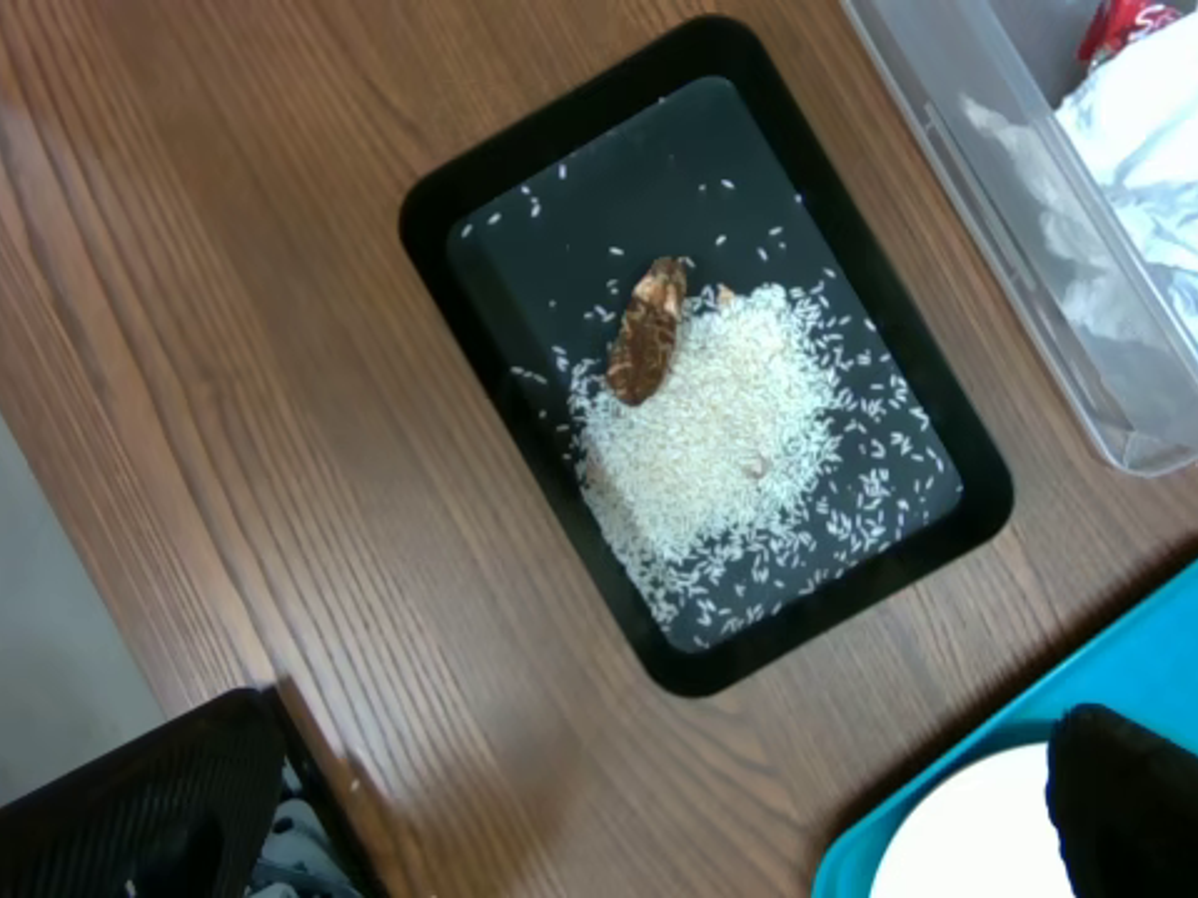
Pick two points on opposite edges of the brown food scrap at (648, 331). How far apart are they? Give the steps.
Physical size ≈ 7.2 cm
Edge pixels: (624, 400), (675, 259)
Size in pixels = √((675 − 624)² + (400 − 259)²) = 150 px
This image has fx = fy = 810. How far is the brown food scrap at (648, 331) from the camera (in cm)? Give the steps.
Depth = focal length × physical size ÷ size in pixels = 810 × 7.2 ÷ 150 = 38.9 cm
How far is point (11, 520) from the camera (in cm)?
116.7
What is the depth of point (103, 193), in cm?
41.2
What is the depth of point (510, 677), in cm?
40.7
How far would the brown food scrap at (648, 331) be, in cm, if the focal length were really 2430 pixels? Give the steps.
Depth = focal length × physical size ÷ size in pixels = 2430 × 7.2 ÷ 150 = 116.6 cm
